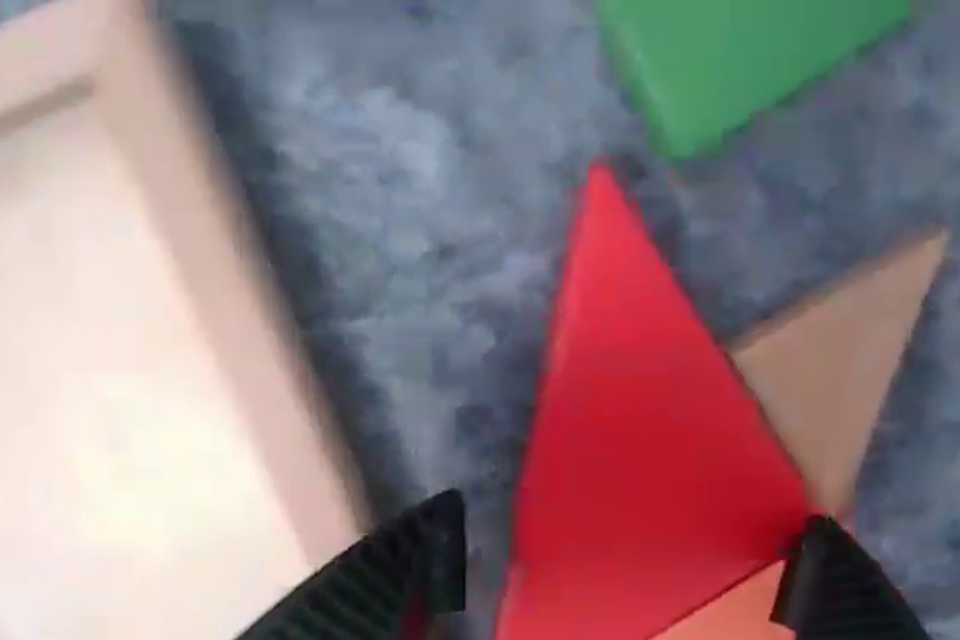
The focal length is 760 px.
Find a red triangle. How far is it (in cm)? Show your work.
Position in the image: (662, 492)
Edges: (529, 447), (808, 503)
Size in the image = √((808 - 529)² + (503 - 447)²) = 285 px
Actual size ≈ 4.7 cm
Depth = focal length × actual size / size in the image = 760 × 4.7 / 285 = 12.5 cm
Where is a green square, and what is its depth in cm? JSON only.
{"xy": [702, 65], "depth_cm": 10.6}
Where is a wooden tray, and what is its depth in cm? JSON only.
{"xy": [165, 482], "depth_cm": 13.0}
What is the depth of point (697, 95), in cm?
10.7
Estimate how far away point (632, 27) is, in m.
0.10
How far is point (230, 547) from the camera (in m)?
0.13
